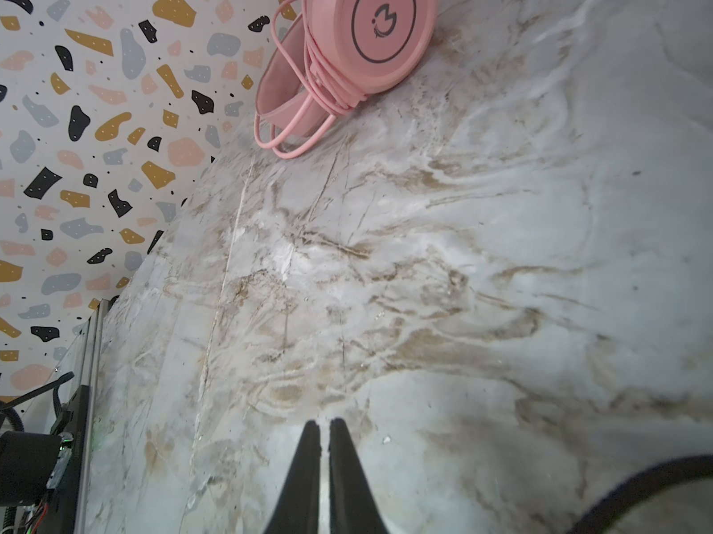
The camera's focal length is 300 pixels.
What's the z-distance of point column 661, row 411 from the camera? Answer: 10.5 centimetres, roughly.
Camera distance of point column 424, row 240? Answer: Roughly 18.2 centimetres from the viewpoint.
Point column 29, row 193 and point column 393, row 124: distance? Answer: roughly 58.5 centimetres
